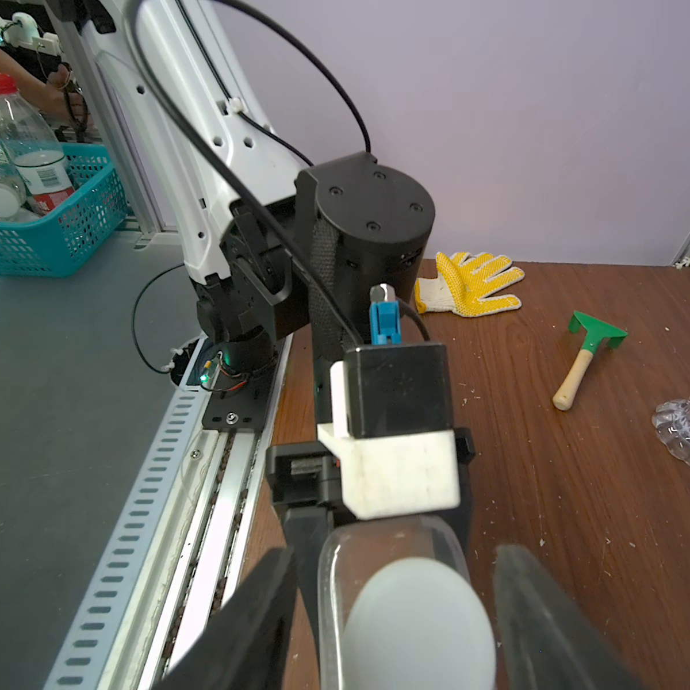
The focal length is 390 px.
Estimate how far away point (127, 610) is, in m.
0.335
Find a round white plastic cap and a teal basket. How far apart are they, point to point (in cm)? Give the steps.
Round white plastic cap: pixel (415, 638), depth ≈ 9.2 cm
Teal basket: pixel (47, 248), depth ≈ 60.1 cm
Difference in the image plane ≈ 56.6 cm
Depth difference = 60.1 − 9.2 = 50.9 cm
Distance = √(difference in the image plane² + depth difference²) = √(56.6² + 50.9²) = 76.1 cm
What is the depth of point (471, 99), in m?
0.575
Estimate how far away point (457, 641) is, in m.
0.093
